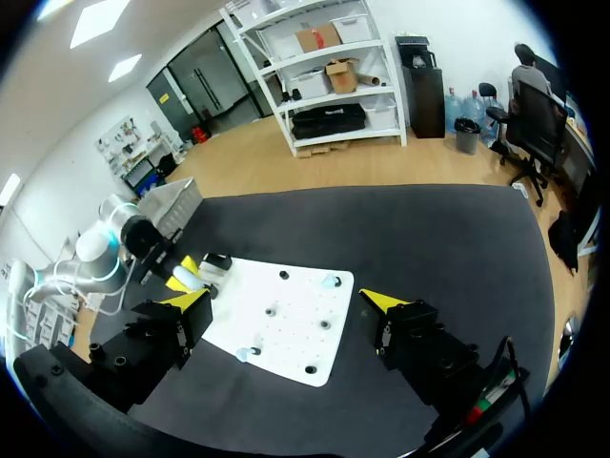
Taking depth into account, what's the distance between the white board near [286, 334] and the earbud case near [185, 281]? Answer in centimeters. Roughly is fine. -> 17
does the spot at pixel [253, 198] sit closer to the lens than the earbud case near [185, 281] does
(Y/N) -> N.
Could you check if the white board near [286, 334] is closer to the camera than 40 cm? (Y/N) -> Y.
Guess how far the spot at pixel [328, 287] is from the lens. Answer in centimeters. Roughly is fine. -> 26
